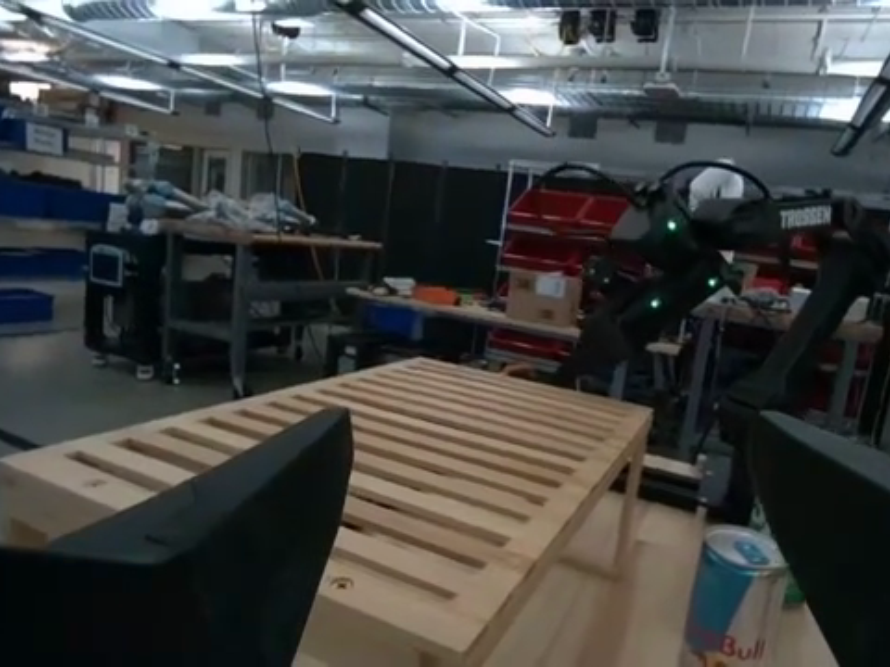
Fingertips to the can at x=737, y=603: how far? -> The gap is 0.316 m.
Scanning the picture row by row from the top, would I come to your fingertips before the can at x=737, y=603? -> Yes.
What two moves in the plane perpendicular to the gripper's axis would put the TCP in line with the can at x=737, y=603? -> Go 0.126 m right and 0.219 m down.
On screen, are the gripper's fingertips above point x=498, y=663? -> Yes.
